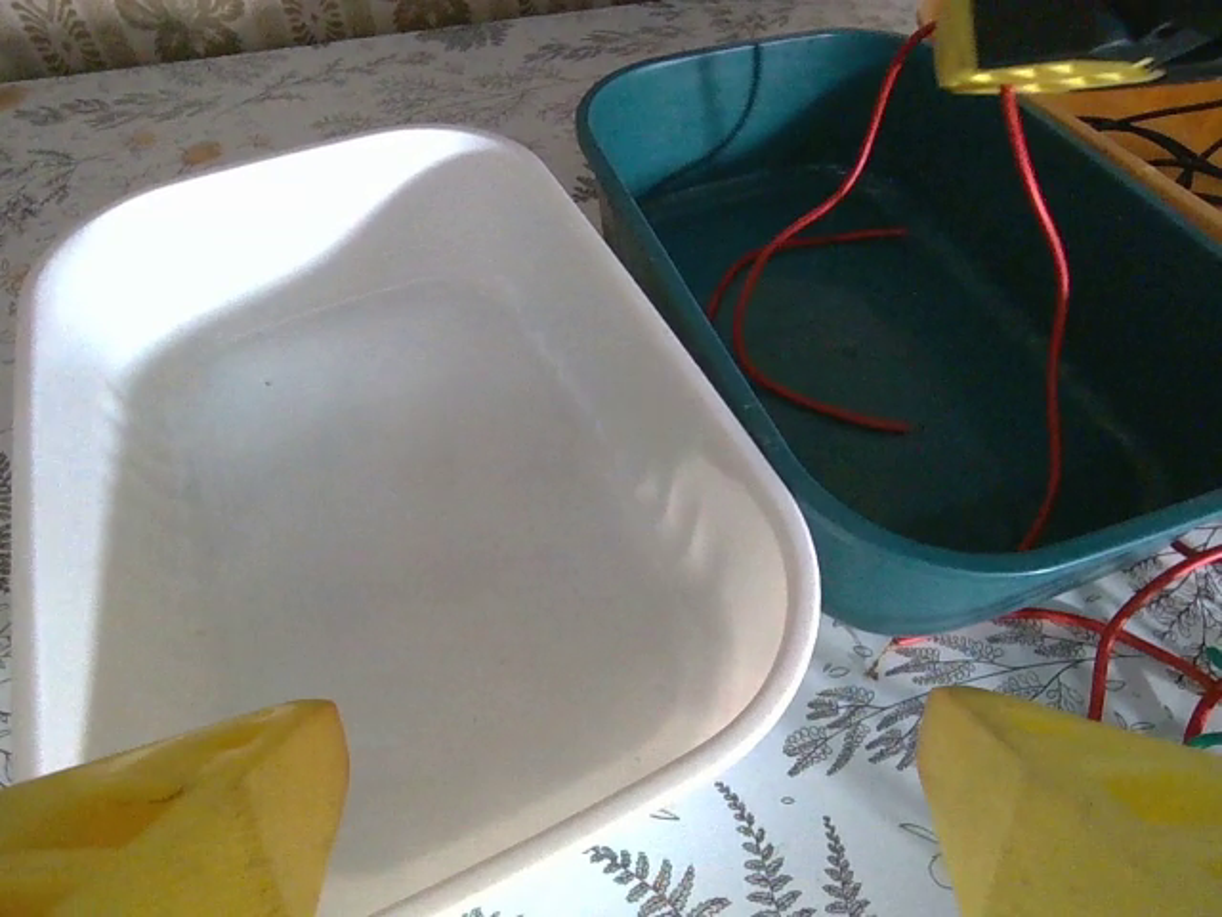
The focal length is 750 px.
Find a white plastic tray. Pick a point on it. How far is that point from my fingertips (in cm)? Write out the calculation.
Where the fingertips would meet: at (631, 732), depth ≈ 9.4 cm
White plastic tray: at (367, 440), depth ≈ 26.1 cm
Forward = object depth - fingertip depth = 26.1 - 9.4 = 16.7 cm
Right of the fingertips ≈ -9.0 cm
Down from the fingertips ≈ -4.1 cm
Distance = sqrt(forward^2 + right^2 + down^2) = sqrt(16.7^2 + (-9.0)^2 + (-4.1)^2) = 19.4 cm
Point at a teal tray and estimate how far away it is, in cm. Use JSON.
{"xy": [711, 148], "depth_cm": 32.5}
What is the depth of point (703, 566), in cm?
22.3
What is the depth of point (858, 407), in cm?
26.8
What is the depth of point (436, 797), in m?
0.193
